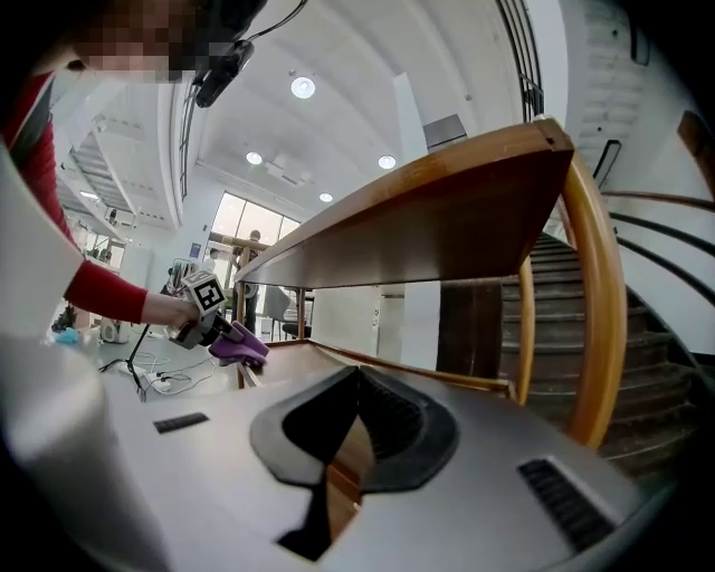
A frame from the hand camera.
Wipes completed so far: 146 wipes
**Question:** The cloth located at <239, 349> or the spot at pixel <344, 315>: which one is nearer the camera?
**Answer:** Looks like the cloth located at <239, 349>.

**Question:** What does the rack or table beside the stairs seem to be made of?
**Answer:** It seems to be made of wood.

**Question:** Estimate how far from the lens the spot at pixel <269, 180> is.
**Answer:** I'd estimate 4.11m.

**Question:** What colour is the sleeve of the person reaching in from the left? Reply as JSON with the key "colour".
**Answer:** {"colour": "red"}

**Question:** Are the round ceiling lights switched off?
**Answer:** No, the round ceiling lights are switched on.

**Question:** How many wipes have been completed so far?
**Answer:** So far, 146 wipes have been completed.

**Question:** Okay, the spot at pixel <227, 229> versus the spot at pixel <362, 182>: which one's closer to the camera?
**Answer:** The closer one is the spot at pixel <227, 229>.

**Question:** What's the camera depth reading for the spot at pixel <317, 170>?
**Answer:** I'd estimate 4.13m.

